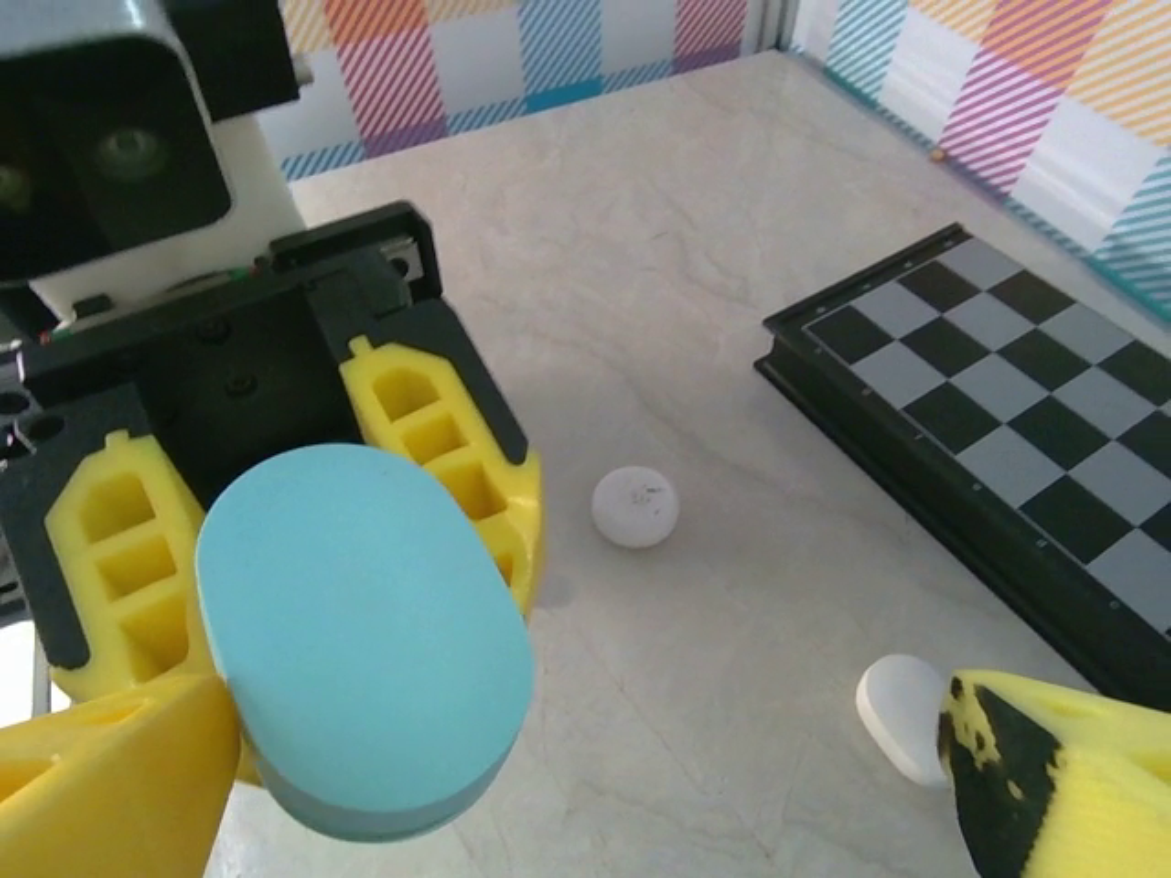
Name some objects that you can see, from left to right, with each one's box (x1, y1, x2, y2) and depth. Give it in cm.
- white round disc: [593, 466, 679, 549], 40.1 cm
- black and gray chessboard: [757, 225, 1171, 710], 40.0 cm
- white round disc: [856, 655, 948, 788], 32.8 cm

